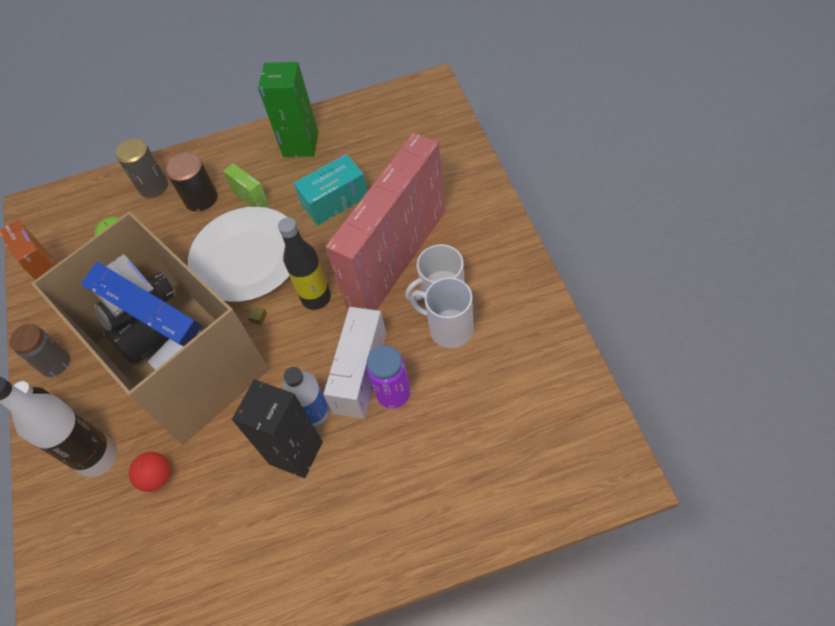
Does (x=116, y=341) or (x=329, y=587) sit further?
(x=116, y=341)

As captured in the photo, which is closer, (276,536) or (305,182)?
(276,536)

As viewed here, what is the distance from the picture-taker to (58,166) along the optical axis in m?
2.562

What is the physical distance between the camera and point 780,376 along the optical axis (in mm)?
1925

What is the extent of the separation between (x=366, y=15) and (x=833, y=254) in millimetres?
1880

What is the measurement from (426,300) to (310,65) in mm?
1776

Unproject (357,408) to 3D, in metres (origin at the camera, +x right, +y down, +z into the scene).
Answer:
(-0.103, 0.162, 1.221)

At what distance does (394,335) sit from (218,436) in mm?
362

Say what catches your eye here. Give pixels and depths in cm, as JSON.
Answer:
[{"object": "can", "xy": [191, 182], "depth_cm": 145.3}, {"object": "mug", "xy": [447, 303], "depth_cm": 133.3}]

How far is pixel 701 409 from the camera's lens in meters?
1.900

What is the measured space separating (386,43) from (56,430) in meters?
2.078

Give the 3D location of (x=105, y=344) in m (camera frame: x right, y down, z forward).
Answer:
(-0.600, 0.061, 1.383)

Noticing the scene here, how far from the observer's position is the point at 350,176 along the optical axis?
144.9cm

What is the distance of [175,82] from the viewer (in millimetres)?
2732

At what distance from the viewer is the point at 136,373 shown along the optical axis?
1345 mm

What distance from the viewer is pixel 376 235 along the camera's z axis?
1.230 m

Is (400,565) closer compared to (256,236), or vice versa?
(400,565)

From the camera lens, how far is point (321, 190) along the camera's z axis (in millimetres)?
1438
